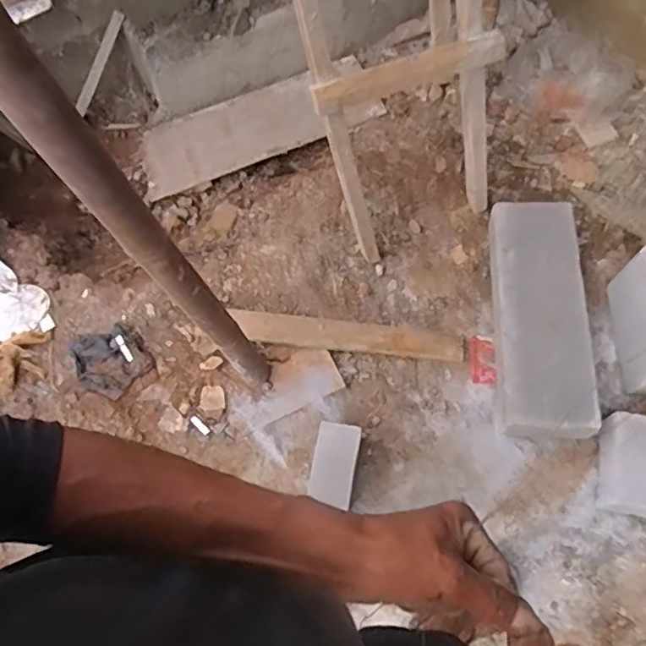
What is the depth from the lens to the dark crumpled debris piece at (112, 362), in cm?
156.7
